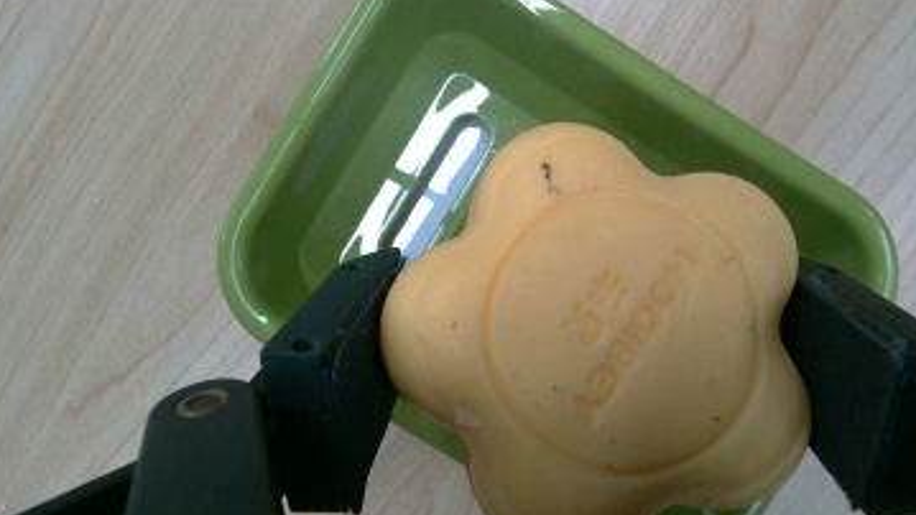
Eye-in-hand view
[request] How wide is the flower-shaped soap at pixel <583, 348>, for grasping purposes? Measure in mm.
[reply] 55 millimeters.
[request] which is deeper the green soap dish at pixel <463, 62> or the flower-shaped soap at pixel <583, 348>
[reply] The green soap dish.
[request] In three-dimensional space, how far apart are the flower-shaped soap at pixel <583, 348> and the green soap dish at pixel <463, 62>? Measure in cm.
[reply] 9.1 centimeters.
